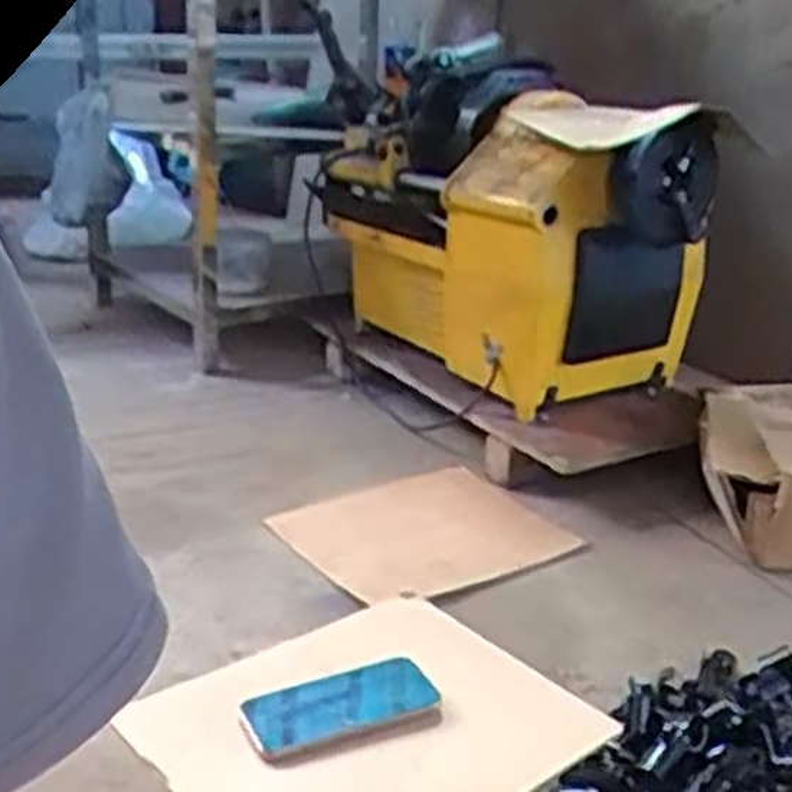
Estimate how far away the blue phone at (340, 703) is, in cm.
88.1
